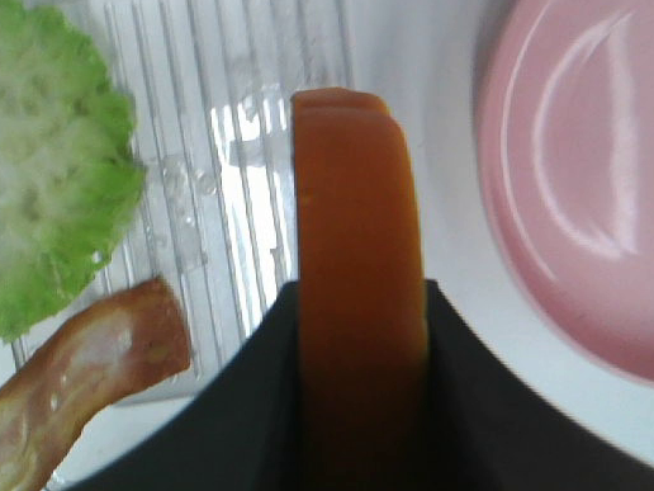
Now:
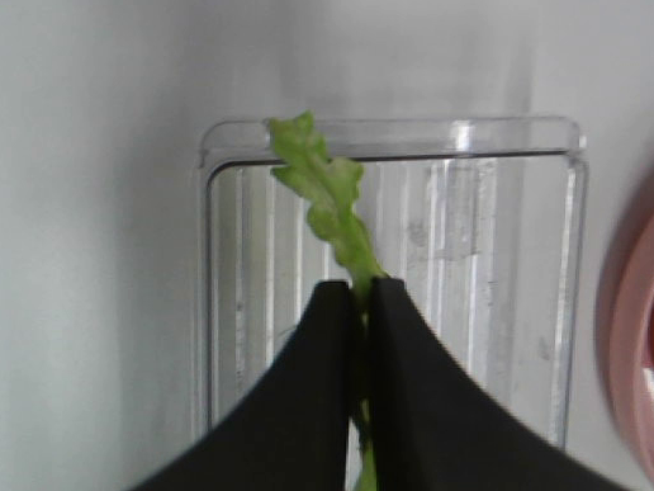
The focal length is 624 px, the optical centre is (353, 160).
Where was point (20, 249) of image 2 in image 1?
out of view
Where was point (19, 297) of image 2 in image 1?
out of view
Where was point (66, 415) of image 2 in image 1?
out of view
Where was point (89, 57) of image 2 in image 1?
out of view
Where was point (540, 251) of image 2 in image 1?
[390, 77]
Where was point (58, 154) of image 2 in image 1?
out of view
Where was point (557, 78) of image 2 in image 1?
out of view
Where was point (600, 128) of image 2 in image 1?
out of view
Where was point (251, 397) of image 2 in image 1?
on the gripper
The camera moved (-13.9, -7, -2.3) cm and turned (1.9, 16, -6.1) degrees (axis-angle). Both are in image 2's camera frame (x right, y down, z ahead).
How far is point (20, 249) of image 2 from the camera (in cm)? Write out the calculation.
Match in image 1: out of view, so can't triangulate
Estimated depth: about 21.6 cm
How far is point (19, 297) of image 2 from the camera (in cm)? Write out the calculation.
Match in image 1: out of view, so can't triangulate
Estimated depth: about 21.8 cm
